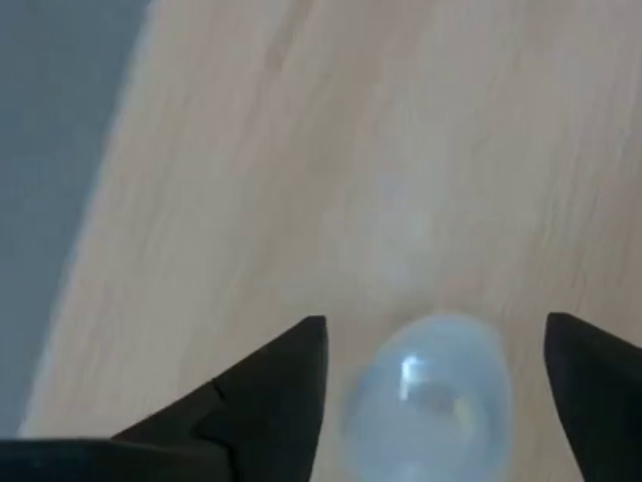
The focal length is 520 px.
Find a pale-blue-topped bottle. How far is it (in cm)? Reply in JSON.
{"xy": [429, 413], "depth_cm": 14.3}
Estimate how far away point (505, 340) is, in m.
0.145
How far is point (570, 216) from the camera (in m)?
0.142
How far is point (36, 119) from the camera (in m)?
0.981
